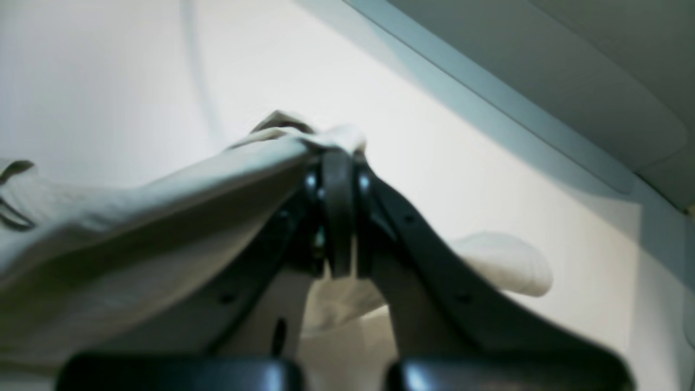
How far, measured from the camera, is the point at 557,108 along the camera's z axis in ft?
1.486

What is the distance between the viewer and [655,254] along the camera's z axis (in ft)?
1.339

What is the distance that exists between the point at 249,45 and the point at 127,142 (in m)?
0.181

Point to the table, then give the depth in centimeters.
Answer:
(163,55), 32.1 centimeters

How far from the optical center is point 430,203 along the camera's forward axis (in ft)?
1.099

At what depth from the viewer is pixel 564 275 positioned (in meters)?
0.347

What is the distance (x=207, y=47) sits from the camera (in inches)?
13.44

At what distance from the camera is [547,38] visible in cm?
39.6

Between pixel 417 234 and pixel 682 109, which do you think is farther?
pixel 682 109

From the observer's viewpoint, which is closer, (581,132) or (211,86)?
(211,86)

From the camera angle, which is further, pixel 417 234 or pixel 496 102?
pixel 496 102

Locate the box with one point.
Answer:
(543,81)

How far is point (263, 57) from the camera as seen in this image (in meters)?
0.358

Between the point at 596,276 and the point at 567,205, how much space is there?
0.094 metres

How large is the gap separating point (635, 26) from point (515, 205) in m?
0.248

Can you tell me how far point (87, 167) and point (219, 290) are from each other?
276mm

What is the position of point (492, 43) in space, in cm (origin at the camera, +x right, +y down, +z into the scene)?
(21.2, -22.5, 43.8)

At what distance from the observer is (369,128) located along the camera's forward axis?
1.170 feet

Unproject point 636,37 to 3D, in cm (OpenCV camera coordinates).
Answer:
(34.4, -18.9, 34.8)

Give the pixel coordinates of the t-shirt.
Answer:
[136, 217]
